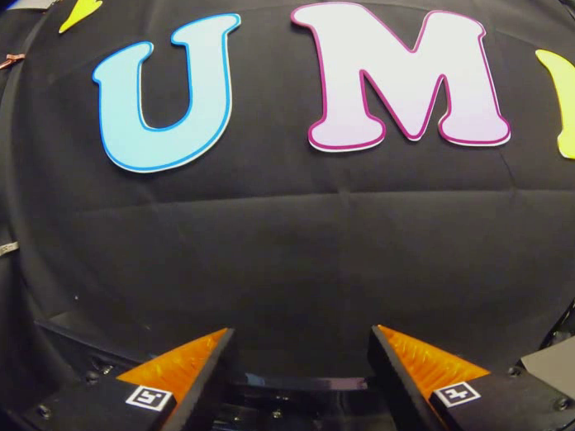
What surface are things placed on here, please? Creased black fabric
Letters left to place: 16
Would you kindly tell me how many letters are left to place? 16 letters
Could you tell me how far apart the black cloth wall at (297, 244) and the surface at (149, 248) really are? Around 285 mm, point to point.
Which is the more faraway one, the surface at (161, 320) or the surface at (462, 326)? I think the surface at (161, 320).
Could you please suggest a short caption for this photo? Colourful letters on black cloth
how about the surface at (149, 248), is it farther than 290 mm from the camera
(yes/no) yes
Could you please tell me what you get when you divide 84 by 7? Dividing 84 by 7 gives 12.
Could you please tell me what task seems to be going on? Perhaps arranging or picking up letter cutouts
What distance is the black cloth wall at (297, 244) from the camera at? Estimated at 435 mm.
